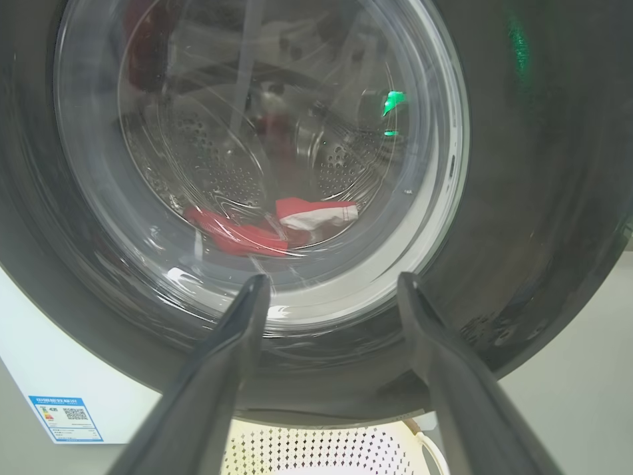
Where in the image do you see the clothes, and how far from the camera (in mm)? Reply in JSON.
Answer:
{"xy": [245, 235], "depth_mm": 409}

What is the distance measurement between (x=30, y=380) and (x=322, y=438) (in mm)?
395

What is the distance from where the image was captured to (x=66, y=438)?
0.464 meters

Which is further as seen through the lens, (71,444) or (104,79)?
(71,444)

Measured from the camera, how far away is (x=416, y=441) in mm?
400

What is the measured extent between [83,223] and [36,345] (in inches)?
7.58

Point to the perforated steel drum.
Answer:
(206, 165)

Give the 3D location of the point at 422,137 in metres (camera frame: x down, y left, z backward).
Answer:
(-0.093, -0.099, -0.301)

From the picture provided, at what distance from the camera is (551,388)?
66.4 centimetres

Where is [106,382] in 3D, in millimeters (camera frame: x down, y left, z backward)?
(185, 268, -408)

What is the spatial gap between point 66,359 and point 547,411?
2.738 ft

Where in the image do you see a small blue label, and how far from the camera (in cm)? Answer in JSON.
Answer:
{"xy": [66, 418], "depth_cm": 43.9}

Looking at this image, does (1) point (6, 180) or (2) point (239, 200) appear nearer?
(1) point (6, 180)

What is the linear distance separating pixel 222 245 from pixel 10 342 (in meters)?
0.268

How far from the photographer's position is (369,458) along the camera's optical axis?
0.470 metres

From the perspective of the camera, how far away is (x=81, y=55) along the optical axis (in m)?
0.265

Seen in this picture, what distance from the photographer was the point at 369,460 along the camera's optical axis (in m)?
0.470

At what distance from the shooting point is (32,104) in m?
0.257

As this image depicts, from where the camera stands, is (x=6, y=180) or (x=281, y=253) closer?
(x=6, y=180)

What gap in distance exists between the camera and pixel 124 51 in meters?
0.283
